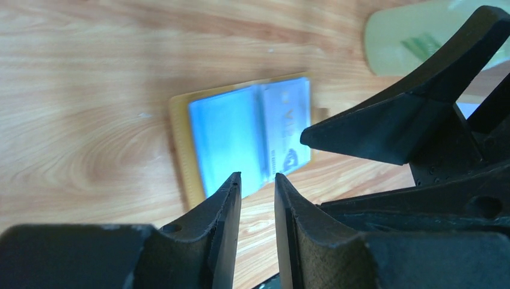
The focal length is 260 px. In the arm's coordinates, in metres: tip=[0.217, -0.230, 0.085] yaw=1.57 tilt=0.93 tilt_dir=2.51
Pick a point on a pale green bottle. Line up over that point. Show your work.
Pale green bottle: pixel (408, 30)
Spot straight below the gripper: (199, 154)
Offset right in the picture ≈ 0.227 m
Offset up in the picture ≈ 0.121 m
Picture right, in the arm's axes = (cos(yaw), sin(yaw)) = (cos(1.57), sin(1.57)) = (0.001, 1.000)
Picture up, in the arm's axes = (-sin(yaw), cos(yaw)) = (-1.000, 0.001)
Move = offset right · picture right + offset up · picture up = 0.227 · (0.001, 1.000) + 0.121 · (-1.000, 0.001) = (-0.121, 0.227) m
New position = tip + move = (0.217, -0.230) + (-0.121, 0.227) = (0.096, -0.003) m
Distance to move = √((-0.121)² + 0.227²) = 0.257 m
Already lined up (within 0.02 m)? 0.257 ≥ 0.02, so no
